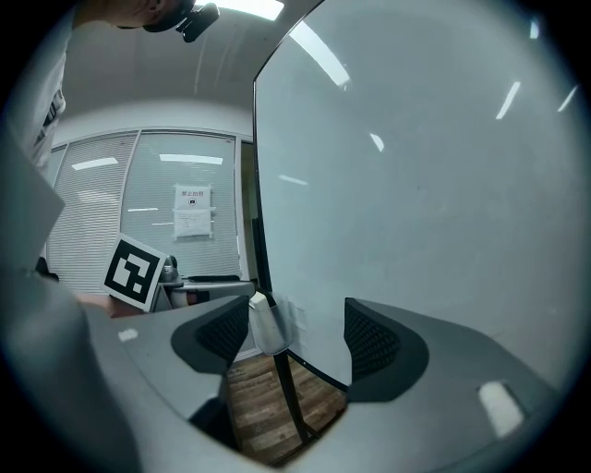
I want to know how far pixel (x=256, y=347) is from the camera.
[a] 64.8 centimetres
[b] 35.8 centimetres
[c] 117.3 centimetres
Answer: [c]
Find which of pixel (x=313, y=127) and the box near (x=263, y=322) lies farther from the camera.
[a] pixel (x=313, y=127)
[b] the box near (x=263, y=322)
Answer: [b]
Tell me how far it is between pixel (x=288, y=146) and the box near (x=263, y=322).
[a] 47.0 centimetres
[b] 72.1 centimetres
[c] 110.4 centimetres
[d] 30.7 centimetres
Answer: [d]
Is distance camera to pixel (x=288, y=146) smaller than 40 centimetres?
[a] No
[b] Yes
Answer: [b]
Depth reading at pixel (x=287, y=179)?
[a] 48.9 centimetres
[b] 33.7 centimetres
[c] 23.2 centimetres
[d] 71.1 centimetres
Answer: [c]
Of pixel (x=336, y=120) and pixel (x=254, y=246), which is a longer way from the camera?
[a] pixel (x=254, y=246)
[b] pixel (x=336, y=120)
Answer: [a]
